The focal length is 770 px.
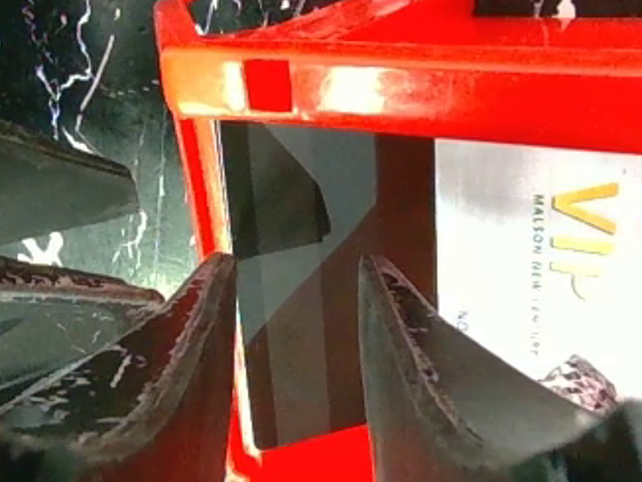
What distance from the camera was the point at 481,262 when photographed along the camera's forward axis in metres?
0.17

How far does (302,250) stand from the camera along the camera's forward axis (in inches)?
6.41

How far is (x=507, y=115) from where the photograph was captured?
0.10 metres

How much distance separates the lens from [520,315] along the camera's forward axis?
0.17 m

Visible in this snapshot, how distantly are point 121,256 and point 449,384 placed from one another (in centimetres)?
17.5

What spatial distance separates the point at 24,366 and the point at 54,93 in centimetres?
9.4

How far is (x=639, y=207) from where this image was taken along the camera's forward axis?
0.15 metres

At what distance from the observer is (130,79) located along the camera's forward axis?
0.21m

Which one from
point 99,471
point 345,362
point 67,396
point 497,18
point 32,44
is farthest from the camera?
point 32,44

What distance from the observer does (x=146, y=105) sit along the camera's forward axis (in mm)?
212

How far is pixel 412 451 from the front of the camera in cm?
8.1

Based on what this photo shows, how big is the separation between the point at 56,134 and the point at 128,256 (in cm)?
4.4

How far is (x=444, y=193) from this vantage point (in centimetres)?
16.8

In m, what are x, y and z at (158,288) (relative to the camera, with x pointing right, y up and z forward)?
(-0.051, -0.014, 0.241)

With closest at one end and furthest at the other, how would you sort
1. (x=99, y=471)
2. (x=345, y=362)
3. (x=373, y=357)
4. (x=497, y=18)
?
(x=99, y=471), (x=373, y=357), (x=497, y=18), (x=345, y=362)

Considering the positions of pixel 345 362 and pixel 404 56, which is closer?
pixel 404 56

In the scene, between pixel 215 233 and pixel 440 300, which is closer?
pixel 215 233

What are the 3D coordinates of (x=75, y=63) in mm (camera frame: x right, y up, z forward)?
(-71, 51, 218)

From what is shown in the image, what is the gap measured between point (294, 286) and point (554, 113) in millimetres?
83

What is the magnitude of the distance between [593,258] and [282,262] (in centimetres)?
6.4

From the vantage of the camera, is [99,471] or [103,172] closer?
[99,471]

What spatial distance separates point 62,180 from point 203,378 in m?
0.11

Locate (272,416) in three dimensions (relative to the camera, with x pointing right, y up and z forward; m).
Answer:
(-0.011, -0.039, 0.175)
